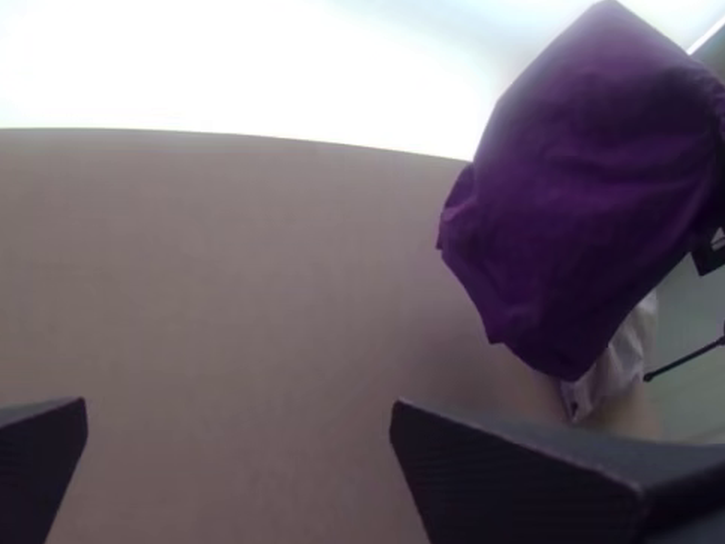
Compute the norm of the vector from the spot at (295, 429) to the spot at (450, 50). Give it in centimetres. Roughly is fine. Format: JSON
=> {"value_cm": 62}
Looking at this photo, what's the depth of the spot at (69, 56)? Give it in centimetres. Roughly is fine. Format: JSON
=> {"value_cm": 47}
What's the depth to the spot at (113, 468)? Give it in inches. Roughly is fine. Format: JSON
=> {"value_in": 12}
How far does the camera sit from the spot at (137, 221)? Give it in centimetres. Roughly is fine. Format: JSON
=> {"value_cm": 40}
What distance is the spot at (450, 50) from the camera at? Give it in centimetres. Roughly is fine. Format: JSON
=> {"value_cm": 75}
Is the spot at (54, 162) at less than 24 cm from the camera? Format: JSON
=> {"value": false}
